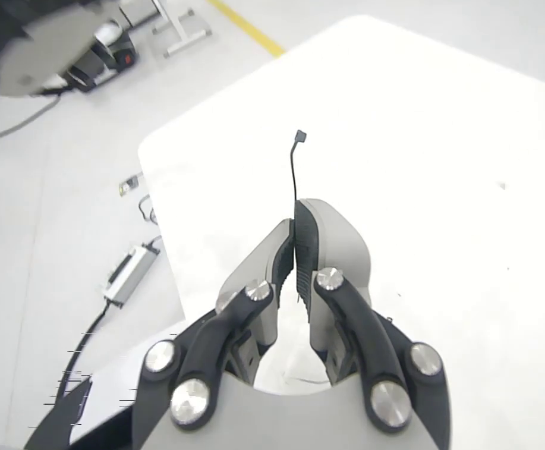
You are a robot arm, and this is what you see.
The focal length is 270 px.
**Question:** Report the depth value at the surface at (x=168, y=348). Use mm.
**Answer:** Maybe 76 millimeters.

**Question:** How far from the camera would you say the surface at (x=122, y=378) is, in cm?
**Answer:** It's about 69.2 centimeters away.

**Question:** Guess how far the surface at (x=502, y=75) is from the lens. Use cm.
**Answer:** The surface at (x=502, y=75) sits about 36.5 centimeters away.

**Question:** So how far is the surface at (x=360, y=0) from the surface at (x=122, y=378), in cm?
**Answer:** Estimated: 267.1 centimeters.

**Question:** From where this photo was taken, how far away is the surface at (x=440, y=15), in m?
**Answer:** Around 1.563 meters.

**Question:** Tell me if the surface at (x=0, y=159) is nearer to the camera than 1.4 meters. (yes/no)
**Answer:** No

